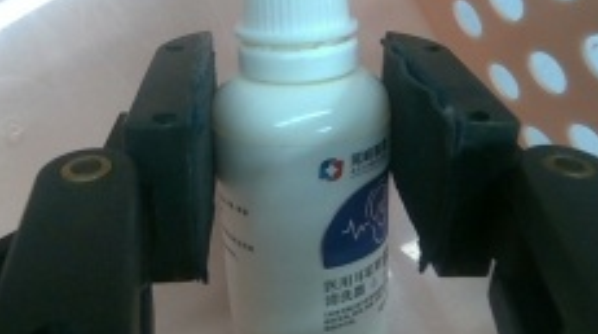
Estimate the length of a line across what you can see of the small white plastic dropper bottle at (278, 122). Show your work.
Actual span ≈ 2.8 cm
Edge pixels: (216, 122), (387, 122)
Apparent span = 387 − 216 = 171 px
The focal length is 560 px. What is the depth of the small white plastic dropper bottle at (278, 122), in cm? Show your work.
Distance = focal length × actual span / apparent span = 560 × 2.8 / 171 = 9.2 cm
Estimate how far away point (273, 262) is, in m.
0.09
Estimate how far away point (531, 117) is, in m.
0.11
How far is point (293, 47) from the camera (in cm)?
8.2
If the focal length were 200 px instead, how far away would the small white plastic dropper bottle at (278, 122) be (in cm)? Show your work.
Distance = focal length × actual span / apparent span = 200 × 2.8 / 171 = 3.3 cm
